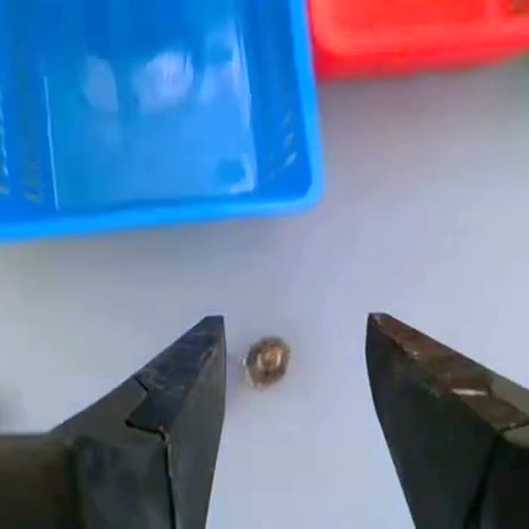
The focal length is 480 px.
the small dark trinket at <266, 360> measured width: 0.02 meters
